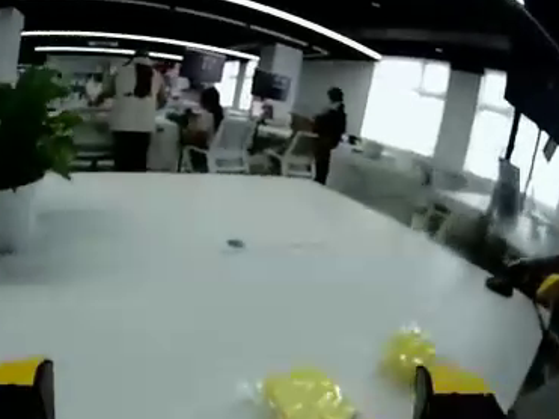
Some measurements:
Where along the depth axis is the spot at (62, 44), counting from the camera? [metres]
4.740
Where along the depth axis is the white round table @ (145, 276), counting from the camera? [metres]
0.482
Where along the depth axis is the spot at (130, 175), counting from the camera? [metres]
0.995
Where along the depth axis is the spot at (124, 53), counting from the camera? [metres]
5.587
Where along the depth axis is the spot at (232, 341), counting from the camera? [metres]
0.392
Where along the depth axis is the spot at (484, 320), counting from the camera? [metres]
0.556
